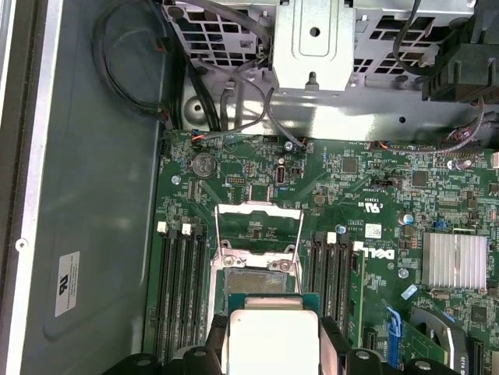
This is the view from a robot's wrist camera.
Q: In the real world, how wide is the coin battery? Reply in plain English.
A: I'd put it at 0.021 m.
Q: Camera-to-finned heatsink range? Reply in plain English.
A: Looks like 0.240 m.
